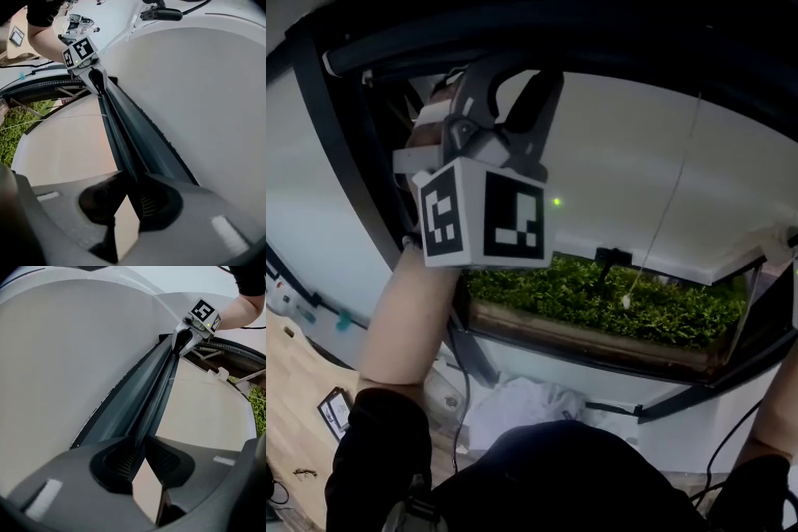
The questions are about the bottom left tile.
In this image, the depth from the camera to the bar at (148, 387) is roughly 14.5 cm.
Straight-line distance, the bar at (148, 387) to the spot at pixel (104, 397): 14.6 cm.
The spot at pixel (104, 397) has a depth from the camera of 23.2 cm.
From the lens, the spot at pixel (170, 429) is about 21.8 cm away.
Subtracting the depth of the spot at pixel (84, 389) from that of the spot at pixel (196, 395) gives 11.0 cm.
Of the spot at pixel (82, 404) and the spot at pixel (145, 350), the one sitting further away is the spot at pixel (145, 350).
